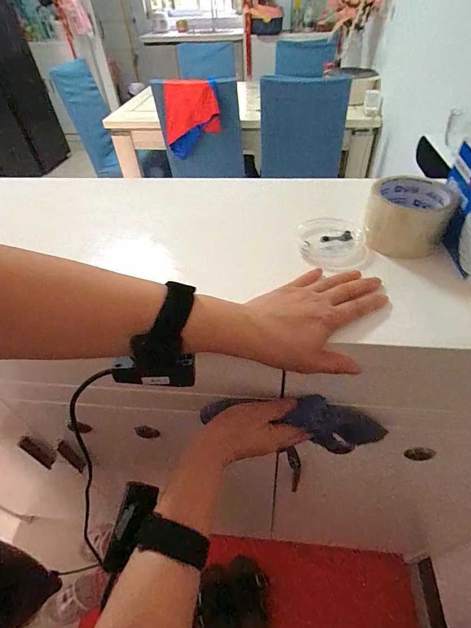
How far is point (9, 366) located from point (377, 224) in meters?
0.478

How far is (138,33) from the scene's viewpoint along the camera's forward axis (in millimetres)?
2005

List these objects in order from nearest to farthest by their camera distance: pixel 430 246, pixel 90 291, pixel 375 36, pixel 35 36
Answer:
pixel 90 291, pixel 430 246, pixel 375 36, pixel 35 36

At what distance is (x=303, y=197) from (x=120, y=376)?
1.375 feet

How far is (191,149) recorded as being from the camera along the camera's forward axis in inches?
54.19

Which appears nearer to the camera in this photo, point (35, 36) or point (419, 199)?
point (419, 199)

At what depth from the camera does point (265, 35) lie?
1.843m

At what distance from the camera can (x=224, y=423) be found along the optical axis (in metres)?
0.340

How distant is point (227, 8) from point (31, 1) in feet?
3.728

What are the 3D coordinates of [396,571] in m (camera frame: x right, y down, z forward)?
(0.452, 0.717, 0.942)

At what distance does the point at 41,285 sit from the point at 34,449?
49.1 centimetres

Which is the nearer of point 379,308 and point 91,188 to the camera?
point 379,308

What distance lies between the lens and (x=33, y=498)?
882mm

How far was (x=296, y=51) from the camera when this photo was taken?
1.610 meters

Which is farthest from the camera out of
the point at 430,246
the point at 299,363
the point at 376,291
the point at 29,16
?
the point at 29,16

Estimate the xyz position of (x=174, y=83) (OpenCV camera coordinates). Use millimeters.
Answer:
(-208, -791, 1107)

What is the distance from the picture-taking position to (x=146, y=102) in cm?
130.6

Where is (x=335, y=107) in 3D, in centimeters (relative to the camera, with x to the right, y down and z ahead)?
(40.3, -83.3, 128.4)

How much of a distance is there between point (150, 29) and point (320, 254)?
2.377 meters

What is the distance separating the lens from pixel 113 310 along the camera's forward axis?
0.229 metres

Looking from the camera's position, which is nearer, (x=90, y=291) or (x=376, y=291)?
(x=90, y=291)

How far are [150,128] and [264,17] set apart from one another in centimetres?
102.7

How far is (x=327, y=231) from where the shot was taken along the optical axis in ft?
1.330
